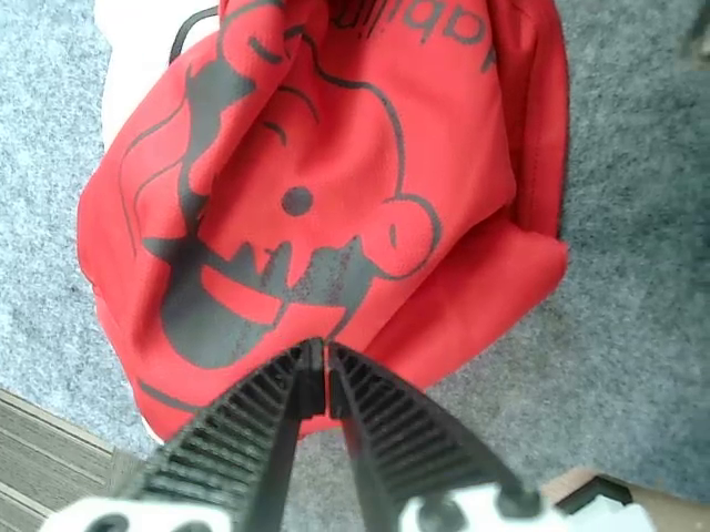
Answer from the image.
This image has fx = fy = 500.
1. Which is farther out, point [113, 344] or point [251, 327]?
Point [113, 344].
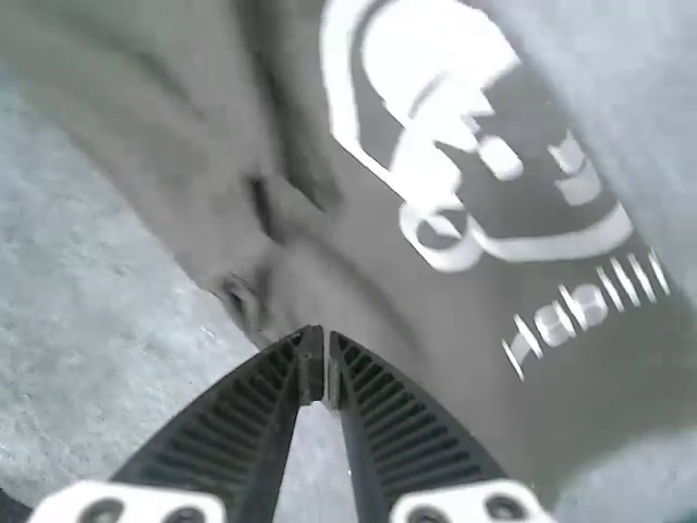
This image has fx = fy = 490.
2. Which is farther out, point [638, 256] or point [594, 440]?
Point [594, 440].
